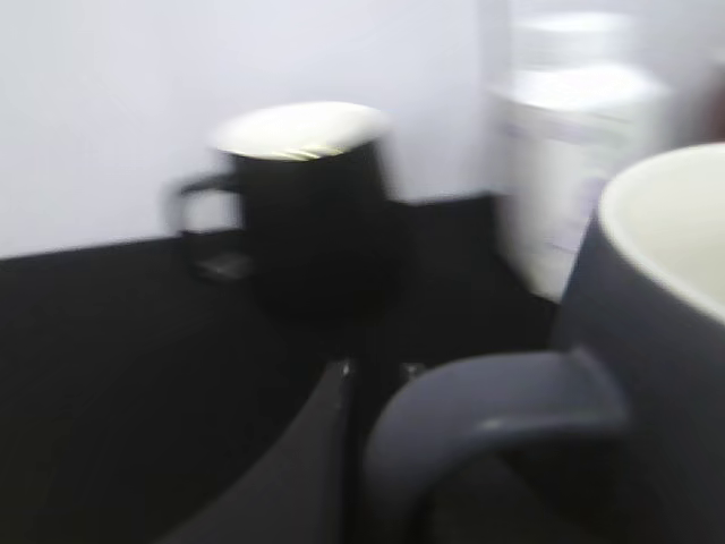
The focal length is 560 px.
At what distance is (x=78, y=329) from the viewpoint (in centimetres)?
29.1

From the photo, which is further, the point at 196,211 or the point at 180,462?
the point at 196,211

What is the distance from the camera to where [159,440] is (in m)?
0.216

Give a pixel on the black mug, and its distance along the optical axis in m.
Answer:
(307, 204), 0.249 m

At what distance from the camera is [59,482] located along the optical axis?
0.204 meters

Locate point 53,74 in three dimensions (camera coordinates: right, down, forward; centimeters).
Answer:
(-18.0, -10.4, 32.8)

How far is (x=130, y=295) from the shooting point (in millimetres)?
314

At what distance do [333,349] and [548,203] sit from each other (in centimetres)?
11.5

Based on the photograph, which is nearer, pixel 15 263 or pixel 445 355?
pixel 445 355

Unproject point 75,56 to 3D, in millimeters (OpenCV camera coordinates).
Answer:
(-165, -113, 324)

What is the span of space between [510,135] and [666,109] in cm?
18.0

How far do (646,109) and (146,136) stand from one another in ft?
0.910

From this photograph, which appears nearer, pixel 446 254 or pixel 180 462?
pixel 180 462

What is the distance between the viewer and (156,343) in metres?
0.271

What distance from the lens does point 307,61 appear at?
0.333 m

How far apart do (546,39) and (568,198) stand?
0.067 meters

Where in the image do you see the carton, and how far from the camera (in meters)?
(572, 159), 0.235 meters

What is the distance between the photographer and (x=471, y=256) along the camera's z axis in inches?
11.99

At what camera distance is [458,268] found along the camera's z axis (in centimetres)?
29.6
